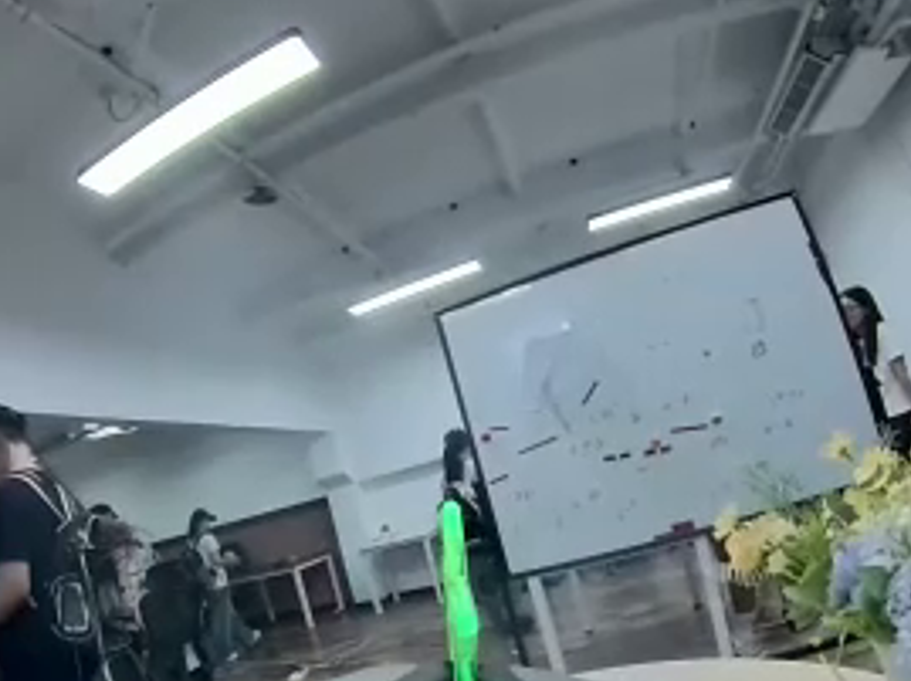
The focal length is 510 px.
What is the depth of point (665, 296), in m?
1.423
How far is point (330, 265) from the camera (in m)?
4.317
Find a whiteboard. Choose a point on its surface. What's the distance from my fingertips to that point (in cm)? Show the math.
Where the fingertips would meet: pixel (443, 653), depth: about 10.7 cm
Whiteboard: pixel (624, 384), depth: about 145.0 cm
Forward = object depth - fingertip depth = 145.0 - 10.7 = 134.3 cm
Right of the fingertips: about 44.1 cm
Down from the fingertips: about -13.5 cm
Distance = sqrt(forward^2 + right^2 + down^2) = sqrt(134.3^2 + 44.1^2 + (-13.5)^2) = 142.0 cm
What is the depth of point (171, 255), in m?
3.440
